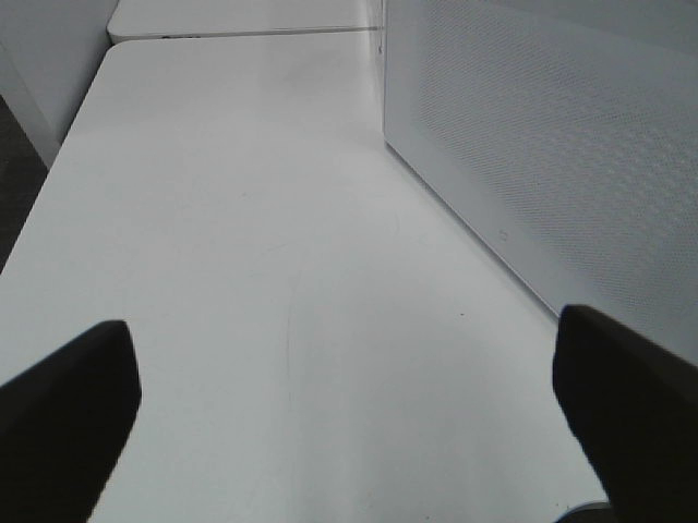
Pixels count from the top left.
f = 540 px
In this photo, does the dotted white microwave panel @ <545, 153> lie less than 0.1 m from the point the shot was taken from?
No
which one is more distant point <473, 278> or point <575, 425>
Point <473, 278> is more distant.
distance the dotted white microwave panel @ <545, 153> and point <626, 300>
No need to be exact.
My estimate is 0.10 m.
